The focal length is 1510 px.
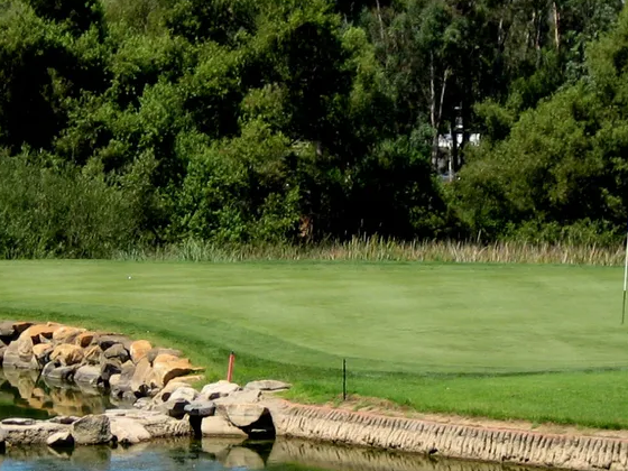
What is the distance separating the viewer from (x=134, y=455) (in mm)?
16410

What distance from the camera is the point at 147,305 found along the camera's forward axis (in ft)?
76.9

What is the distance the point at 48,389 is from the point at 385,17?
122ft

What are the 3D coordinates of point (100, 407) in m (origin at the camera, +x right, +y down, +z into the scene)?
(-2.79, 2.24, 19.88)

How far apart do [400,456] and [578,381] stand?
2269mm

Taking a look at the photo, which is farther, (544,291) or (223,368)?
(544,291)

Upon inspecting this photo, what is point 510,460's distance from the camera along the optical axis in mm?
15030

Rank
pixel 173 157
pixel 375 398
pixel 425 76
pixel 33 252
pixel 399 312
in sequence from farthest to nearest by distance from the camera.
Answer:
pixel 425 76
pixel 173 157
pixel 33 252
pixel 399 312
pixel 375 398

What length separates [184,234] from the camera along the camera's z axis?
4214cm

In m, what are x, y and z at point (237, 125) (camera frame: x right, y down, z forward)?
(-2.33, -3.35, 45.72)

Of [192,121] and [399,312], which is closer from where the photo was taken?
[399,312]

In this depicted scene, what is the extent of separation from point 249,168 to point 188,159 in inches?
72.2

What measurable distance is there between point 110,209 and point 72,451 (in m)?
22.1

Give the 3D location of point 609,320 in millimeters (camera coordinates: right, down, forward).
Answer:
(4063, 1157, 20958)

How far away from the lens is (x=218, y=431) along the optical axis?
1702cm

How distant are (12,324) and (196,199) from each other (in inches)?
784

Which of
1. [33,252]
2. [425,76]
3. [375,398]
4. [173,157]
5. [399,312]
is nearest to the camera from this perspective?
[375,398]

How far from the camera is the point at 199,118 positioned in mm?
45847

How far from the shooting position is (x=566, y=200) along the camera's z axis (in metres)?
47.8

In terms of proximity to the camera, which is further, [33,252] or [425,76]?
[425,76]

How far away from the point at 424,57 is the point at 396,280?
30.9 m

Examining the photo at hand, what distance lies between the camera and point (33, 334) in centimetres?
2278

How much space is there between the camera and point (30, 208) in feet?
123
